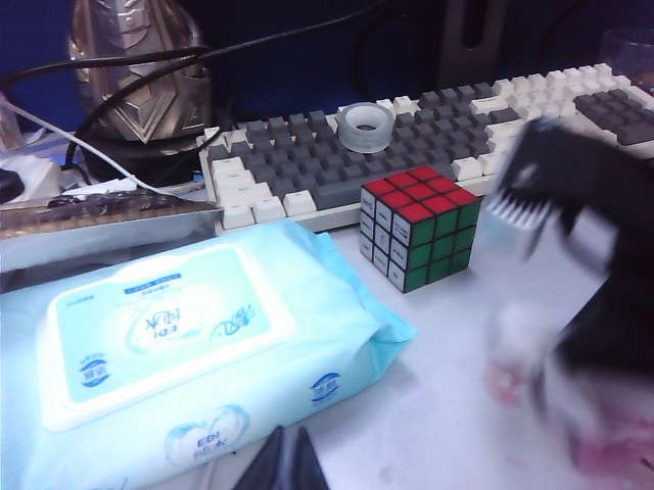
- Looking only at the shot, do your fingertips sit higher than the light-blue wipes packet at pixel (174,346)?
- no
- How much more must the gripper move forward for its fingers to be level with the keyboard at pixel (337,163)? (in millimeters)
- 299 millimeters
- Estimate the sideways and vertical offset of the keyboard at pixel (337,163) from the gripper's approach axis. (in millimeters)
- right: 8 millimeters and down: 45 millimeters
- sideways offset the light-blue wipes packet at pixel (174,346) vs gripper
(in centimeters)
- left: 6.3 centimeters
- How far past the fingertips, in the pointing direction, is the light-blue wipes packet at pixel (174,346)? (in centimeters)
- 9.4 centimeters
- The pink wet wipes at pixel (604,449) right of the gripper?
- yes
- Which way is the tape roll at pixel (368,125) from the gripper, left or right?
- right
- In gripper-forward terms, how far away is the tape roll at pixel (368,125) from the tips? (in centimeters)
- 34.7 centimeters
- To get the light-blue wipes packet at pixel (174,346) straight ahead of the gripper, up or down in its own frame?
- down
